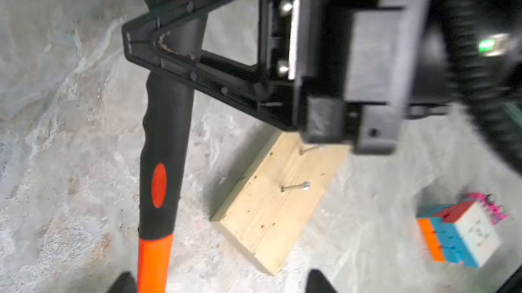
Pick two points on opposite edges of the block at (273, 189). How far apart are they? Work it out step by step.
Physical span ≈ 8.7 cm
Edges: (245, 173), (314, 213)
Apparent span = √((314 - 245)² + (213 - 173)²) = 80 px
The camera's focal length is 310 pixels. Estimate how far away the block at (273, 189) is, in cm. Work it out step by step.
Depth = focal length × physical span / apparent span = 310 × 8.7 / 80 = 33.7 cm
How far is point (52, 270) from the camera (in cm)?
28.6
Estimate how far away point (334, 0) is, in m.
0.10
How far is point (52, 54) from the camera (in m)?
0.34
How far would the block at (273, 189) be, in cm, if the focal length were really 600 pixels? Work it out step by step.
Depth = focal length × physical span / apparent span = 600 × 8.7 / 80 = 65.2 cm
